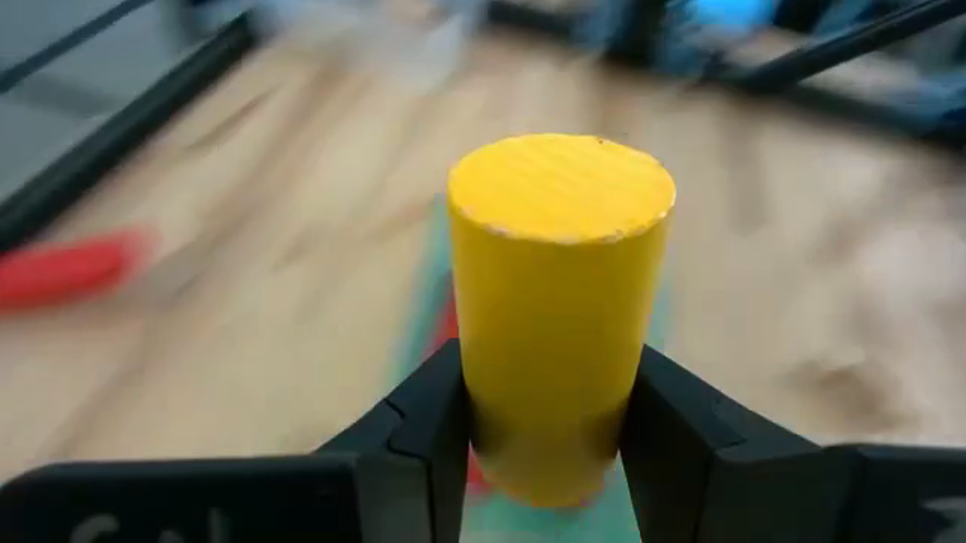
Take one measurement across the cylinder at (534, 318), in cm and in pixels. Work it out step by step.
Real span ≈ 6.4 cm
Endpoints: (499, 487), (572, 136)
Span in the image = √((572 - 499)² + (487 - 136)²) = 359 px
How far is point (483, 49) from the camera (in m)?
0.533
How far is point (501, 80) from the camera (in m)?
0.500
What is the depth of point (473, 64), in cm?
51.0
